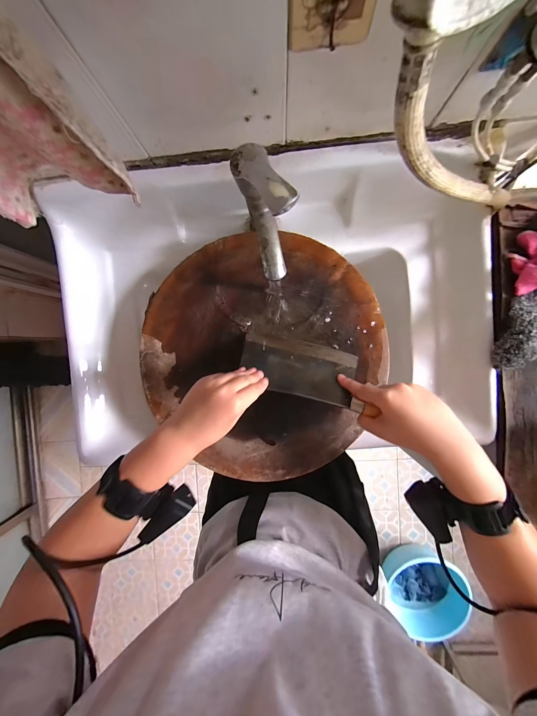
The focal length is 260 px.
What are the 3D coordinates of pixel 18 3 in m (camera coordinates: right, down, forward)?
(-0.186, -0.264, 0.192)

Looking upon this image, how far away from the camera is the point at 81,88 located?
26.8 cm

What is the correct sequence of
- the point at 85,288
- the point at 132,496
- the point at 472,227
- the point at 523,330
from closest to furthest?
1. the point at 132,496
2. the point at 523,330
3. the point at 472,227
4. the point at 85,288

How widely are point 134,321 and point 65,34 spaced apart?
343mm

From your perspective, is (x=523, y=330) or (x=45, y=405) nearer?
(x=523, y=330)

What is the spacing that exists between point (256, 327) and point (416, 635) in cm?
168.3

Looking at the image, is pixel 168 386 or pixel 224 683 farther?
pixel 168 386

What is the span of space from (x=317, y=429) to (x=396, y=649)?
237 millimetres

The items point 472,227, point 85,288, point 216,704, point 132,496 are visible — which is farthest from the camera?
point 85,288

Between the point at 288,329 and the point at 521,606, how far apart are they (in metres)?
0.39

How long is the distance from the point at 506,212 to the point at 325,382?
38.1 cm

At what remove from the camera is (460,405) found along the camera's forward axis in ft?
1.40

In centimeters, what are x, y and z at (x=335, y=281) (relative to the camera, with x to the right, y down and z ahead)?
(10.6, -12.1, 40.8)

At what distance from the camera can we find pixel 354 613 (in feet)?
0.67

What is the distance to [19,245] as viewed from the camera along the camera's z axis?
3.015ft

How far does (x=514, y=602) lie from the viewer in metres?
0.25

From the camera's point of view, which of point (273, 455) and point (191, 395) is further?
point (273, 455)

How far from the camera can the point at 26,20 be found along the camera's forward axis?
202mm

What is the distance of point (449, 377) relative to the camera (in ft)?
1.43

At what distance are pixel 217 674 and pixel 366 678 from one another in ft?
0.32

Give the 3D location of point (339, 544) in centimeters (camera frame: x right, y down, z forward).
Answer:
(9.9, 26.0, 36.0)

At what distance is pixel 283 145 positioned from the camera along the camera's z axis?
1.191ft

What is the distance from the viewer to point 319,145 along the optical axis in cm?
36.9
